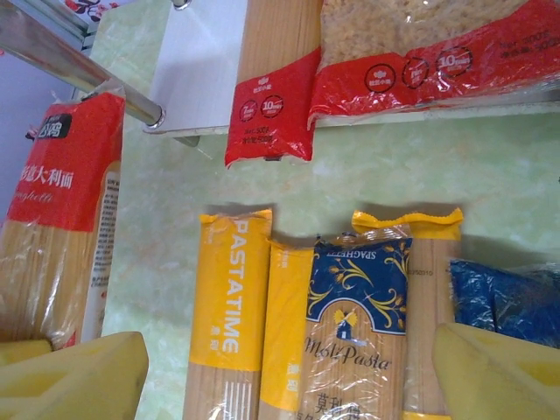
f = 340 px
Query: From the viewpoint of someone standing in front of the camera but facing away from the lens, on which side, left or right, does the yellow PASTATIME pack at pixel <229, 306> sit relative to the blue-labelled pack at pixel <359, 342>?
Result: left
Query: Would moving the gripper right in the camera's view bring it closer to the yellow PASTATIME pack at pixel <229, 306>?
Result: no
